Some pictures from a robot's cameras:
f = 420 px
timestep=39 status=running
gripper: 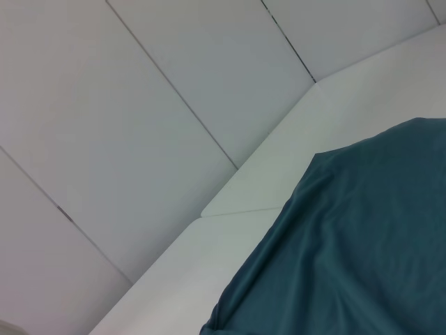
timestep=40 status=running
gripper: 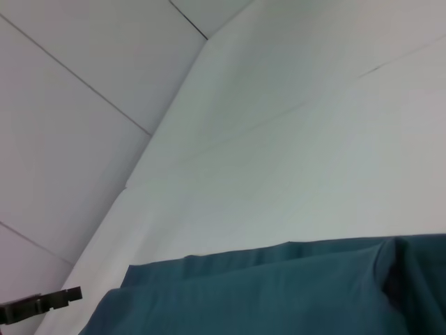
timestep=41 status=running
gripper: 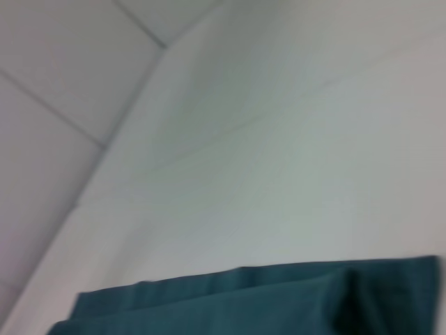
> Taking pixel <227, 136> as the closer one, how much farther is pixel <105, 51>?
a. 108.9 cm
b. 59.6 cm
b. 59.6 cm
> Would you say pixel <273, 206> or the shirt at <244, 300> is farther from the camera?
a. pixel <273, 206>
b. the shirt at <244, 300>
a. pixel <273, 206>
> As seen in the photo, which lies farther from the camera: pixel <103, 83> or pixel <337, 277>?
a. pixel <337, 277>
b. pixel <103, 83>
b. pixel <103, 83>
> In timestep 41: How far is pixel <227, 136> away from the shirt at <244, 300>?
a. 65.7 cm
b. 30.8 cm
b. 30.8 cm
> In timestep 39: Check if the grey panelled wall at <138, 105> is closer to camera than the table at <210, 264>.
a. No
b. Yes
a. No
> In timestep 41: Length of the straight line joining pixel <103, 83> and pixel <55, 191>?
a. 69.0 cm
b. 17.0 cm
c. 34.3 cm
c. 34.3 cm
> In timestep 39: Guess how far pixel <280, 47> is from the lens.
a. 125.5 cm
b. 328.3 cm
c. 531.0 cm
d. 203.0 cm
a. 125.5 cm
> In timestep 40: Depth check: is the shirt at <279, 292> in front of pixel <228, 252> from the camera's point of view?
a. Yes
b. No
a. Yes
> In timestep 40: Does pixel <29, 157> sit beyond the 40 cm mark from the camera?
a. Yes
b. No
a. Yes
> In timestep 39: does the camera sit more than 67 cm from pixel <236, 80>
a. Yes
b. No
a. Yes
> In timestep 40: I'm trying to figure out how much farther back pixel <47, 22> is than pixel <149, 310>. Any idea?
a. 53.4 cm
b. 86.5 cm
a. 53.4 cm
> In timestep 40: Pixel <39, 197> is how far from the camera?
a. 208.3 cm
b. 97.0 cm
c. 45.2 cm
b. 97.0 cm
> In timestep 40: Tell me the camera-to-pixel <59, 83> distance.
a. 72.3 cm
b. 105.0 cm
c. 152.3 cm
b. 105.0 cm
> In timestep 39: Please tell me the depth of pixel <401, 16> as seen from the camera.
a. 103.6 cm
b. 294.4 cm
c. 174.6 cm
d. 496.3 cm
a. 103.6 cm
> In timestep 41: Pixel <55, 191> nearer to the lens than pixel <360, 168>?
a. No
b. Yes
a. No
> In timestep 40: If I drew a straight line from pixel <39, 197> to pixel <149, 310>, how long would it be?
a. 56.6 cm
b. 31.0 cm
a. 56.6 cm
